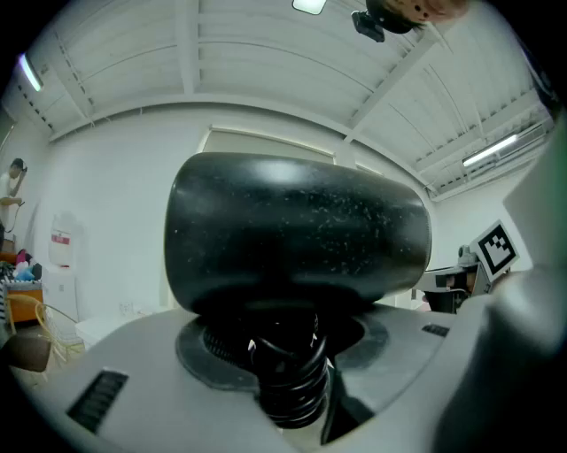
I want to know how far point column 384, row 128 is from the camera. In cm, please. 138.5cm
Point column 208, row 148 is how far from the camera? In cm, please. 119.3cm
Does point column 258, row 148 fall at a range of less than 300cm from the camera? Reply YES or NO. YES
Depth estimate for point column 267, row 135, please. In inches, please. 55.6in
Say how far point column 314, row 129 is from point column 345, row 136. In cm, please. 50.5cm
